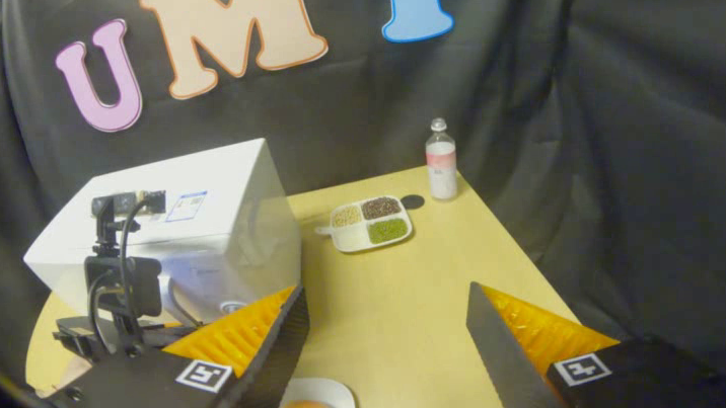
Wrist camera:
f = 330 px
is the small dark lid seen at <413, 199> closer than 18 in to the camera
no
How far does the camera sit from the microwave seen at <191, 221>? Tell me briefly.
Around 13.7 in.
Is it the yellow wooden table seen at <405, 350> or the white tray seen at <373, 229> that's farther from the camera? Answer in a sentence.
The white tray is more distant.
